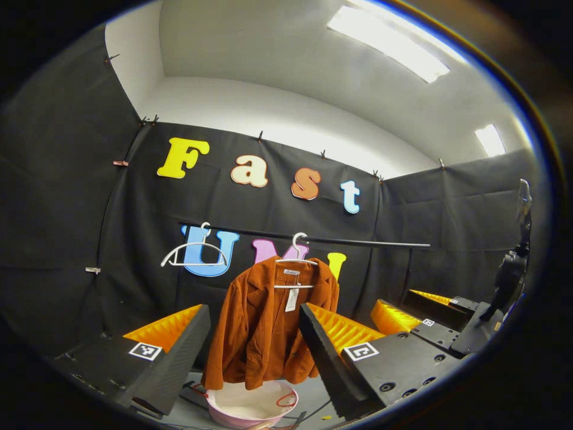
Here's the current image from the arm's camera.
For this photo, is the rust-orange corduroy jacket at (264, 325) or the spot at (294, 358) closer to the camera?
The rust-orange corduroy jacket at (264, 325).

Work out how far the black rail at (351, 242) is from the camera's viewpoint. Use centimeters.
Approximately 53.9 centimeters.

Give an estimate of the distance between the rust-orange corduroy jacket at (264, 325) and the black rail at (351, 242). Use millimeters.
That's roughly 365 millimeters.

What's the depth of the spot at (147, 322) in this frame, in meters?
The depth is 0.761 meters.

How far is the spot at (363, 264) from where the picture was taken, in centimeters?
It's roughly 127.0 centimeters from the lens.

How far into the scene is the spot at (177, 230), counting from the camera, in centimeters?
Depth: 93.0 centimeters.

